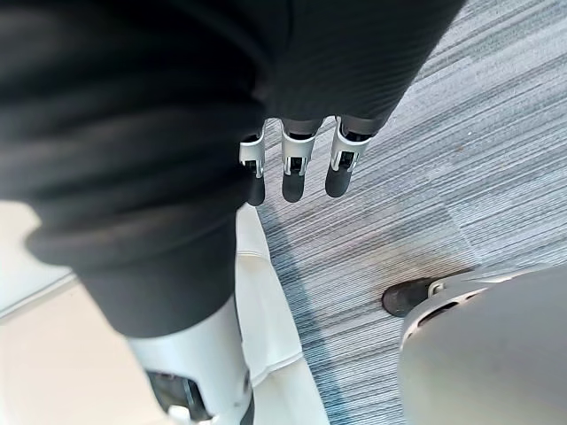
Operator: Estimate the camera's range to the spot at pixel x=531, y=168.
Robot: Roughly 497 mm
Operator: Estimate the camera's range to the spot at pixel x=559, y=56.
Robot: Roughly 501 mm
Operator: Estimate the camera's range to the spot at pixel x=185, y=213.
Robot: Roughly 55 mm
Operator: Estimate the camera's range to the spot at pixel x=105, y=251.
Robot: Roughly 53 mm
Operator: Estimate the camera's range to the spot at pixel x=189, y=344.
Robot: Roughly 70 mm
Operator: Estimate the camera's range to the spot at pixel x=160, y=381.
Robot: Roughly 73 mm
